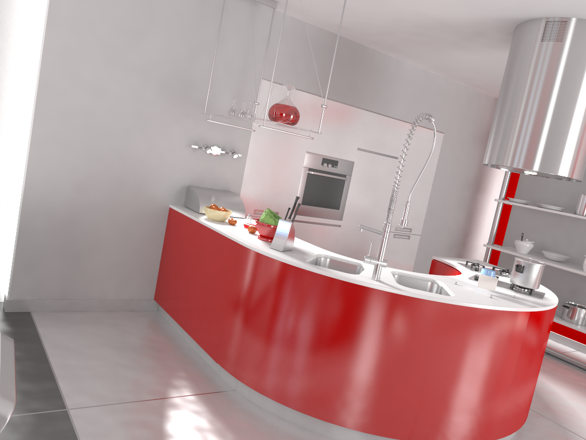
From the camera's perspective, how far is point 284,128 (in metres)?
3.63

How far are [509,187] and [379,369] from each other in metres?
4.53

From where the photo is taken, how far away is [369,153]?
5105 mm

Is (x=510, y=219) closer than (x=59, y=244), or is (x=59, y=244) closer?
(x=59, y=244)

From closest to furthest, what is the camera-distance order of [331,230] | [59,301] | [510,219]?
[59,301], [331,230], [510,219]

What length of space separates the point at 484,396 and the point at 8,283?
10.8 ft

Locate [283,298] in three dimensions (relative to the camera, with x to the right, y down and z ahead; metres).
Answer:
(-0.05, 0.43, 2.79)

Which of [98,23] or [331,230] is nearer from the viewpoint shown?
[98,23]

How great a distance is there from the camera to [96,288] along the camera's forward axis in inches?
152

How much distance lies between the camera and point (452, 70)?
16.6 ft

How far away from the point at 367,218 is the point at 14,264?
3237mm

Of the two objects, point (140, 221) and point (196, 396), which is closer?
point (196, 396)

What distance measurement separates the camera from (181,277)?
3730mm

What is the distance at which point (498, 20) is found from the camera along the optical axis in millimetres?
3410

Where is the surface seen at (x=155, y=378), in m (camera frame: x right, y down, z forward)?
(-0.81, 0.94, 3.00)

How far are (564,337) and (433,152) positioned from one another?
2517 mm

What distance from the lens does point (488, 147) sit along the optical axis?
3514 millimetres

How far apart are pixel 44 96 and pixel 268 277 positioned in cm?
199

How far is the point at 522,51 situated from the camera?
3313 millimetres

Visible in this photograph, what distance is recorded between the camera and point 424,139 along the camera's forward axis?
18.0 ft

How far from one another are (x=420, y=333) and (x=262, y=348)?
34.7 inches

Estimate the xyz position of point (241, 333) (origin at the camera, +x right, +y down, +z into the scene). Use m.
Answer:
(-0.31, 0.67, 3.00)

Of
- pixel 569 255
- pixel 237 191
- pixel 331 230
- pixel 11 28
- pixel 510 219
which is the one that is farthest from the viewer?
pixel 510 219
